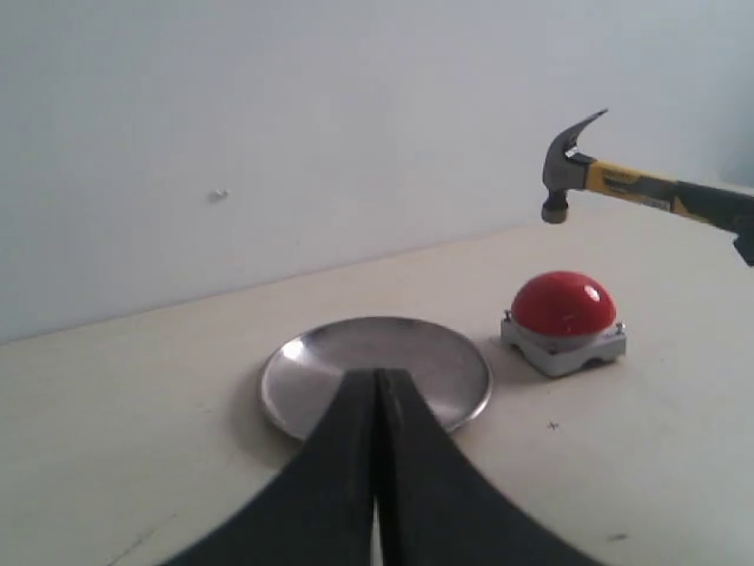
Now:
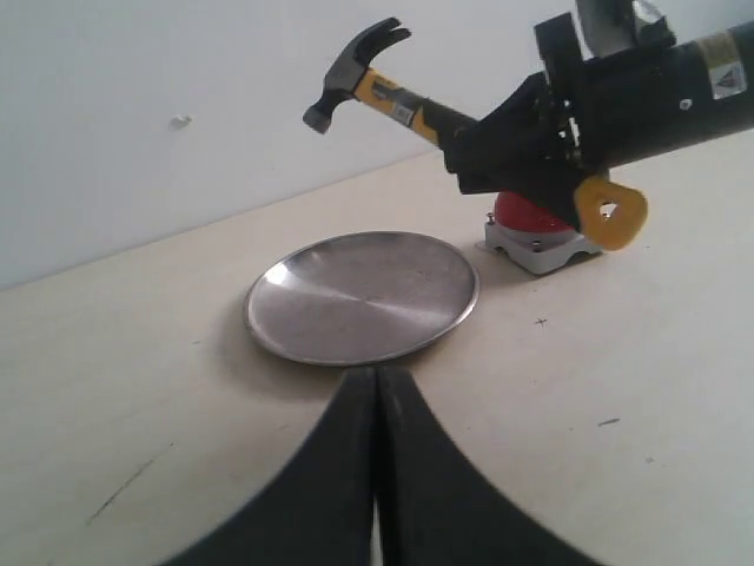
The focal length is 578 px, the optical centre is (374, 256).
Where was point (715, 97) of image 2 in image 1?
moved
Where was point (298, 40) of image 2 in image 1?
[337, 131]
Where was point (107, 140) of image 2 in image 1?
[147, 206]
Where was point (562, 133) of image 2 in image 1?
moved
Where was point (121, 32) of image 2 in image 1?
[176, 110]
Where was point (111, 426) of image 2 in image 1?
[115, 490]
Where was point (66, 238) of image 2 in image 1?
[93, 295]
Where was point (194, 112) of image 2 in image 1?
[232, 188]
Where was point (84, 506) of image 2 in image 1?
out of view
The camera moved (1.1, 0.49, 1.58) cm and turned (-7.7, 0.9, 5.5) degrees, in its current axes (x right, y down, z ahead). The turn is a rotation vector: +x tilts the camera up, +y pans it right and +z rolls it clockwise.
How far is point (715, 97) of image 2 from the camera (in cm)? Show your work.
Match in image 1: it moved, so can't triangulate
Estimated depth ~ 25.6 cm
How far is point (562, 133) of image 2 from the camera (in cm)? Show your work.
Match in image 1: it moved, so can't triangulate
Estimated depth ~ 28.9 cm
